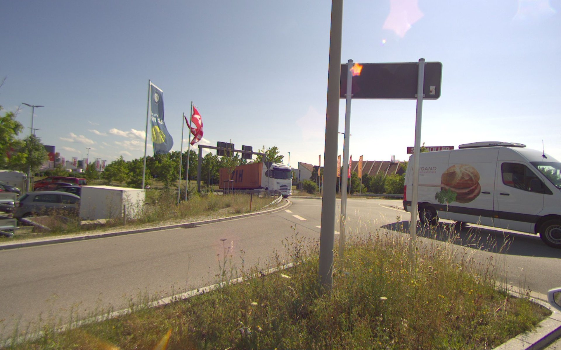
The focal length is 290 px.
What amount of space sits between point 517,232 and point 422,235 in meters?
3.56

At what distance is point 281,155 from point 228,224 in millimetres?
59323

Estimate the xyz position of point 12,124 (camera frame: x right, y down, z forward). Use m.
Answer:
(-7.92, -1.48, 8.44)

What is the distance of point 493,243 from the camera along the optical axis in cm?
701

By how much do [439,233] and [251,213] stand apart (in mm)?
6827

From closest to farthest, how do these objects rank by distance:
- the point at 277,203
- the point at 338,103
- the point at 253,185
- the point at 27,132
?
the point at 338,103
the point at 277,203
the point at 27,132
the point at 253,185

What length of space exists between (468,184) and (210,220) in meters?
8.38

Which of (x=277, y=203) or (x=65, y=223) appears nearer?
(x=65, y=223)

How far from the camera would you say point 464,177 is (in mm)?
9036

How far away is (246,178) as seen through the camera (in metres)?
36.5

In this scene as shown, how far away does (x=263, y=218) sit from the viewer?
1051 centimetres

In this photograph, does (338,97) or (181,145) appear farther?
(181,145)

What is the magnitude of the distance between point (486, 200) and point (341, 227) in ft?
14.0

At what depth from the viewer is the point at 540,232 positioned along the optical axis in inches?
281

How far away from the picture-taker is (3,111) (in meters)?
7.95

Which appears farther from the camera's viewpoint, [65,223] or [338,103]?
[65,223]

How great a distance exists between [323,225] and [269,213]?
11.7 feet

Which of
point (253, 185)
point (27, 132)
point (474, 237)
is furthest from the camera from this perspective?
point (253, 185)

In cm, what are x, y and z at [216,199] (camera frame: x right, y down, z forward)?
(-373, 122, 1626)

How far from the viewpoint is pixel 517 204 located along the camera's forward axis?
7.68 metres

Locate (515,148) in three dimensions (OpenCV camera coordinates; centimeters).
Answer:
(709, -85, 876)

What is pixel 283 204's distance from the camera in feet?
53.1

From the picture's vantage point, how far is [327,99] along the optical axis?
124 inches
